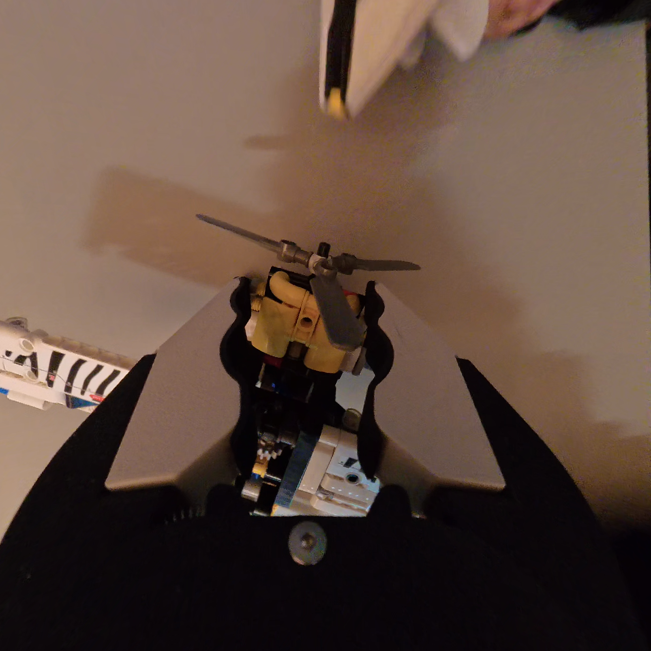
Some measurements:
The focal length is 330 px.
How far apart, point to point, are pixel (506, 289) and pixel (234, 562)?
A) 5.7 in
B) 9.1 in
B
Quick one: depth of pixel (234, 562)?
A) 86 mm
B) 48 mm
B
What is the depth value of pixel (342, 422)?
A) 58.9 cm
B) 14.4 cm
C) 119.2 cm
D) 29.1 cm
B
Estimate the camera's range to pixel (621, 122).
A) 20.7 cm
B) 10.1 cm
A
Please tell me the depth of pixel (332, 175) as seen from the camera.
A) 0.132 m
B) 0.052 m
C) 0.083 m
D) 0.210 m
D
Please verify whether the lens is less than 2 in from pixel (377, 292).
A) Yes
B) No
B
